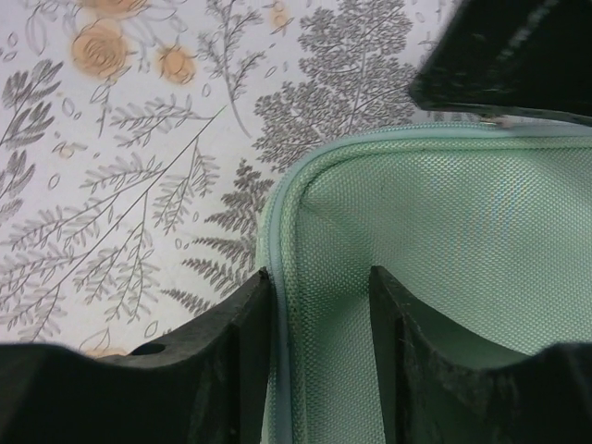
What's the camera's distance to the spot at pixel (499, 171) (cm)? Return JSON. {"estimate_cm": 15.5}
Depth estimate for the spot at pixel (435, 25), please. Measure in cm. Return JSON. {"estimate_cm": 26.1}
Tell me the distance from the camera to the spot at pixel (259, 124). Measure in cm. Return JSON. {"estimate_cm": 23.3}
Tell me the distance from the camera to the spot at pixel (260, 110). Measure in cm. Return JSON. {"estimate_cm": 23.4}
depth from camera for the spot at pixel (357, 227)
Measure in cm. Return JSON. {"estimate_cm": 14.8}
